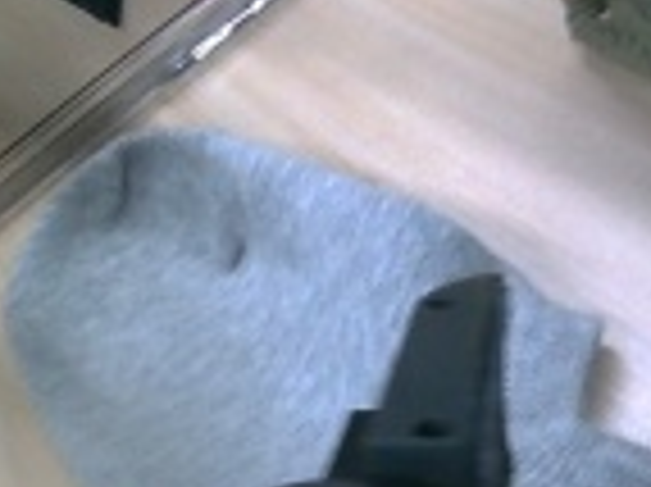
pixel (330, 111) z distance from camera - 22.4cm
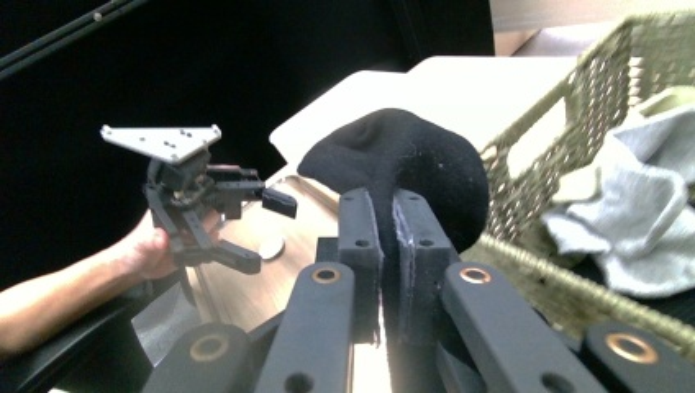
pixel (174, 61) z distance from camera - 114.6cm
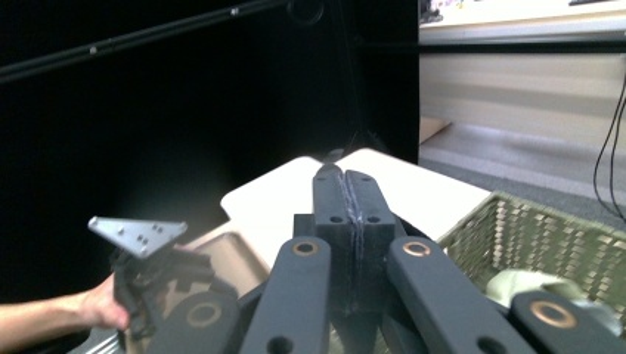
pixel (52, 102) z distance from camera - 103.2cm
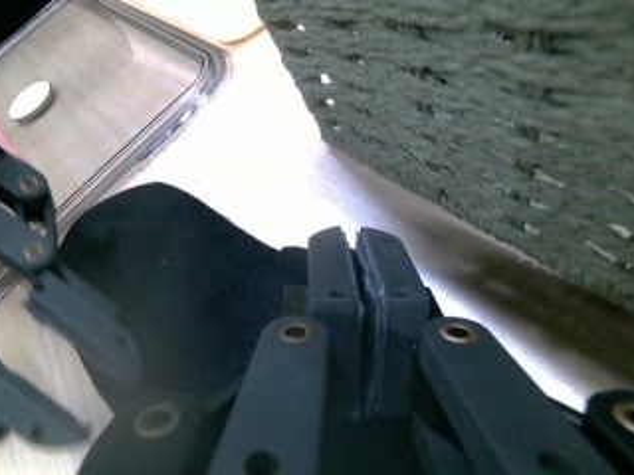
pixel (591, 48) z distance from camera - 6.5cm
